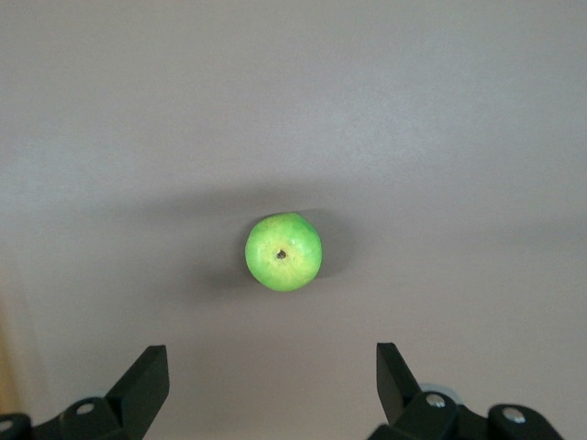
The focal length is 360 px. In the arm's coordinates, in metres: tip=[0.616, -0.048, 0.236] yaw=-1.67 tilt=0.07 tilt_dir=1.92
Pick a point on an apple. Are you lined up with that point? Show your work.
Apple: pixel (284, 245)
Spot straight below the gripper: (293, 258)
Gap right in the picture ≈ -0.007 m
Gap up in the picture ≈ 0.012 m
Picture right, in the arm's axes = (cos(yaw), sin(yaw)) = (cos(-1.67), sin(-1.67)) = (-0.099, -0.995)
Picture up, in the arm's axes = (-sin(yaw), cos(yaw)) = (0.995, -0.099)
Move = gap right · picture right + gap up · picture up = -0.007 · (-0.099, -0.995) + 0.012 · (0.995, -0.099) = (0.013, 0.006) m
Goal = tip + move = (0.616, -0.048) + (0.013, 0.006) = (0.629, -0.042) m
Length of the move = √(0.013² + 0.006²) = 0.014 m
Lined up (within 0.02 m)? 0.014 < 0.02, so yes
